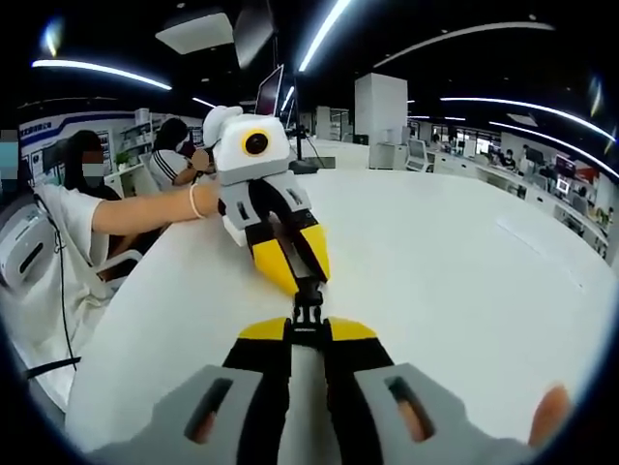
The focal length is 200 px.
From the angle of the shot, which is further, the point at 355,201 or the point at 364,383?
the point at 355,201

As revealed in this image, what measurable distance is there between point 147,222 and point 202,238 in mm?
139

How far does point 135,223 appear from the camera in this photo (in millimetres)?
260

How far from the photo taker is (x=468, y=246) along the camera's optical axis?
0.22 meters

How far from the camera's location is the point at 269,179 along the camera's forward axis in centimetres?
20.9

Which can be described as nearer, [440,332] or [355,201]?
[440,332]

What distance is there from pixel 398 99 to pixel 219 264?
17.157 ft

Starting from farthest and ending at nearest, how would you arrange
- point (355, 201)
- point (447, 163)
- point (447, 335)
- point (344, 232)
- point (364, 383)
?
point (447, 163) > point (355, 201) > point (344, 232) > point (447, 335) > point (364, 383)

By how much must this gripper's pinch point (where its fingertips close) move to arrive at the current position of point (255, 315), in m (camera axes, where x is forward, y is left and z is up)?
(0.011, 0.050, -0.005)

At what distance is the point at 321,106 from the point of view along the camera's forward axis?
5.11 metres

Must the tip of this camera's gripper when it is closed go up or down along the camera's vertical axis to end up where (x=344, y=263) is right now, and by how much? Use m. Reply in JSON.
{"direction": "up", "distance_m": 0.025}

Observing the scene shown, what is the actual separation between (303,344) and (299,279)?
0.06 m

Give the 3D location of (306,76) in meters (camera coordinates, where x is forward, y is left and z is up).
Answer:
(4.161, 0.061, 4.016)

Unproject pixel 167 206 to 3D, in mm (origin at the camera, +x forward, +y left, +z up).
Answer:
(271, 224, 41)

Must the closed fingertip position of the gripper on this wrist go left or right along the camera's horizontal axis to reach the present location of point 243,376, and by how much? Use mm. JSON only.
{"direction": "left", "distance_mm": 34}

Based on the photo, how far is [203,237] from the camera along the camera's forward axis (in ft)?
0.79

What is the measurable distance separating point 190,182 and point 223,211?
1087 mm

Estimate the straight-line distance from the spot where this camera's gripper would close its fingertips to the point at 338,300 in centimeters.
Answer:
2.8

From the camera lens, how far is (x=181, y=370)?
0.290 feet

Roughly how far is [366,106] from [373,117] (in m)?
0.44

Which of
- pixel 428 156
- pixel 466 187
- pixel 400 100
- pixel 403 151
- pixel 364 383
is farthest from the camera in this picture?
pixel 400 100

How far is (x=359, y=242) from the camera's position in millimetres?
231

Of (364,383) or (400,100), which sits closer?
(364,383)

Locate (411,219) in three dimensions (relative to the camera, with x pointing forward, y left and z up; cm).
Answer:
(29.1, -16.0, 2.0)

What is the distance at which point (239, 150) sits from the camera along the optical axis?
0.17 m

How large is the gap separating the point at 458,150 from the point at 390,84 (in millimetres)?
2385

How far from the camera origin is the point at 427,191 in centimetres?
45.2
